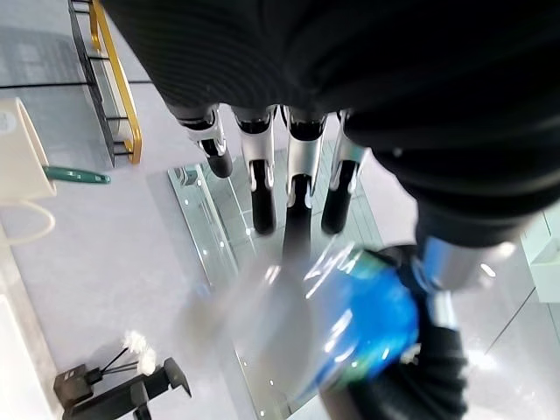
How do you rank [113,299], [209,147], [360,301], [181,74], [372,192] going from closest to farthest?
[181,74]
[209,147]
[360,301]
[113,299]
[372,192]

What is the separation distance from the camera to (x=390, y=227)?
98.5 cm

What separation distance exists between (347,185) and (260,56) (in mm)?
121

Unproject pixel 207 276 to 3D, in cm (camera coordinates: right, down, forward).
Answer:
(-17.6, 11.6, 62.3)

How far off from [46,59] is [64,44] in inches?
2.06

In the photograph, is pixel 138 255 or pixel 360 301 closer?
pixel 360 301

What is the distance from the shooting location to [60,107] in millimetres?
531

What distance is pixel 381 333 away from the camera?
173mm

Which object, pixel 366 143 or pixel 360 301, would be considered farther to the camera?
pixel 360 301

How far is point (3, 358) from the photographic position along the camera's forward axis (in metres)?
0.348

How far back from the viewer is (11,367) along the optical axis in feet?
1.156

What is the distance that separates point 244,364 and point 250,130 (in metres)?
0.628

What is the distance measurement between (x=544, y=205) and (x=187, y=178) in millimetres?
656

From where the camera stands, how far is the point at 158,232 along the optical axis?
0.585 meters

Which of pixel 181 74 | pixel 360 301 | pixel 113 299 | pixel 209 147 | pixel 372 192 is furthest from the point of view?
pixel 372 192

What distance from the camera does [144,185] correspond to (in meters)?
0.588

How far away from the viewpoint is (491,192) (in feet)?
0.205

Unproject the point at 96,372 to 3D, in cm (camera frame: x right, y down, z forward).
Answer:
(-31.0, 24.1, 45.1)

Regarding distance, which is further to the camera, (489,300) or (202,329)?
(489,300)

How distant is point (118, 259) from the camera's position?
1.752 ft

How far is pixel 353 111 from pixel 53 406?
1.791 feet

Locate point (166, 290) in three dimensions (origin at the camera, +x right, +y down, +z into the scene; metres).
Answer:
(-0.246, 0.135, 0.569)

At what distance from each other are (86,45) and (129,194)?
0.942 ft
